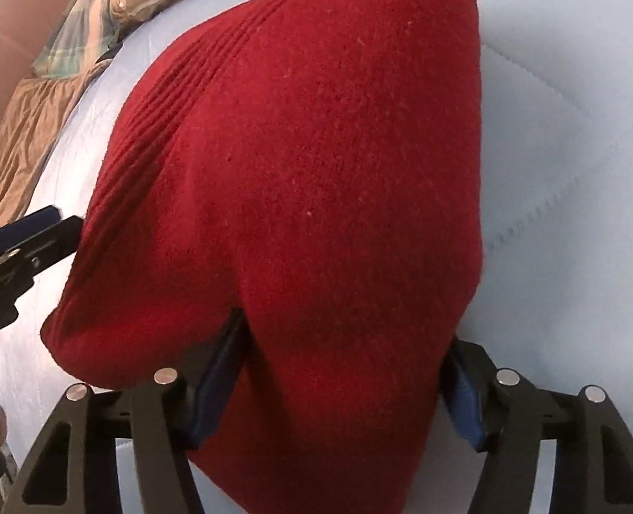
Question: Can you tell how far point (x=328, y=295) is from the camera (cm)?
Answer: Approx. 8.6 cm.

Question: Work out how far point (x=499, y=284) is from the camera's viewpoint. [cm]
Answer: Approx. 11.5 cm.

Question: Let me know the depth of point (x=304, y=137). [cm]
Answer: Approx. 9.0 cm.

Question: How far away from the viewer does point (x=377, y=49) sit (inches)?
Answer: Approx. 3.2 in.

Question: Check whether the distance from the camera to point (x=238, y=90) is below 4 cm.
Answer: No.

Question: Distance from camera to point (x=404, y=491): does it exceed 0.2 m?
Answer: No.

